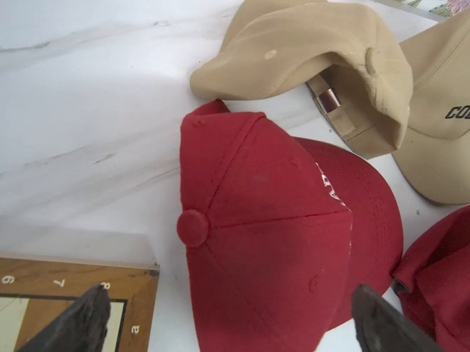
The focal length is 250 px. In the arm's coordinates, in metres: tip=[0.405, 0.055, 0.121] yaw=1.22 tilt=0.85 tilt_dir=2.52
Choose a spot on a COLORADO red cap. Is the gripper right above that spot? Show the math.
COLORADO red cap: at (265, 225)
Where the gripper would land: (219, 292)
Gap right in the picture ≈ 0.020 m
Gap up in the picture ≈ 0.027 m
Picture right, in the arm's axes = (cos(yaw), sin(yaw)) = (cos(1.22), sin(1.22)) = (0.344, 0.939)
Picture up, in the arm's axes = (-sin(yaw), cos(yaw)) = (-0.939, 0.344)
Move = gap right × picture right + gap up × picture up = 0.020 × (0.344, 0.939) + 0.027 × (-0.939, 0.344) = (-0.018, 0.028) m
Goal = tip + move = (0.405, 0.055) + (-0.018, 0.028) = (0.387, 0.083) m
Length of the move = √((-0.018)² + 0.028²) = 0.033 m
Lined up (within 0.02 m)? 0.033 ≥ 0.02, so no
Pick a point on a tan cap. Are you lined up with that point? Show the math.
Tan cap: at (465, 55)
Where the gripper would land: (219, 292)
Gap right in the picture ≈ 0.248 m
Gap up in the picture ≈ 0.190 m
Picture right, in the arm's axes = (cos(yaw), sin(yaw)) = (cos(1.22), sin(1.22)) = (0.344, 0.939)
Picture up, in the arm's axes = (-sin(yaw), cos(yaw)) = (-0.939, 0.344)
Move = gap right × picture right + gap up × picture up = 0.248 × (0.344, 0.939) + 0.190 × (-0.939, 0.344) = (-0.093, 0.298) m
Goal = tip + move = (0.405, 0.055) + (-0.093, 0.298) = (0.312, 0.353) m
Length of the move = √((-0.093)² + 0.298²) = 0.312 m
Lined up (within 0.02 m)? 0.312 ≥ 0.02, so no
